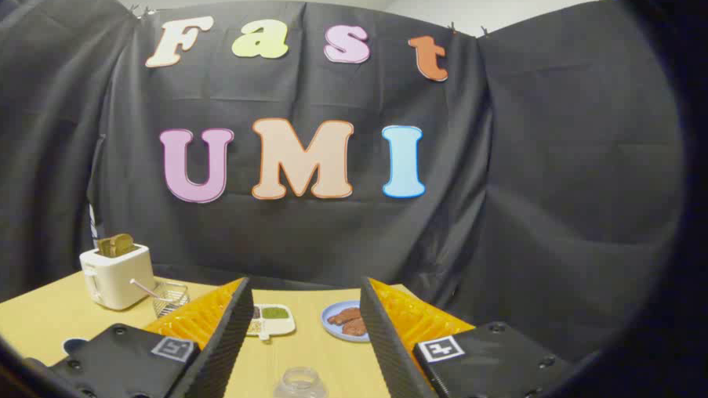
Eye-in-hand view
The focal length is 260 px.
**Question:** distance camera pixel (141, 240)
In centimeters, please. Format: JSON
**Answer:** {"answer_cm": 78.2}

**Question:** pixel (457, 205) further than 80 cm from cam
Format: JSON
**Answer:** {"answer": true}

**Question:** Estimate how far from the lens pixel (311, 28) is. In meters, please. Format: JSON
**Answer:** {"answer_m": 0.829}

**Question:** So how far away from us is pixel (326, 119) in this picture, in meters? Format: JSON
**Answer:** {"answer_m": 0.866}

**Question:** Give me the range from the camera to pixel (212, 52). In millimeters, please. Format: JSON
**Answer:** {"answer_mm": 775}

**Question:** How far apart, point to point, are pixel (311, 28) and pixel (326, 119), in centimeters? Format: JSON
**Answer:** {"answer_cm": 48.7}

